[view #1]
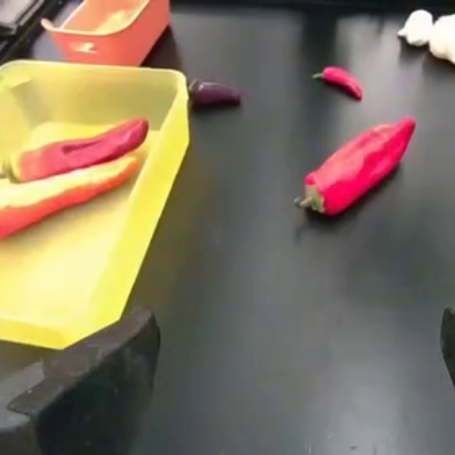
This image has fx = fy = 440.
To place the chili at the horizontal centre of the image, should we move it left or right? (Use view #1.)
left
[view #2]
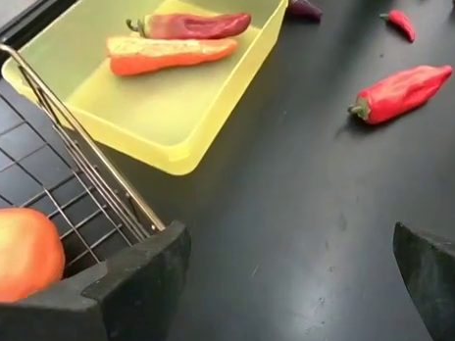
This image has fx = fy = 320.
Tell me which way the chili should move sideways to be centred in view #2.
left
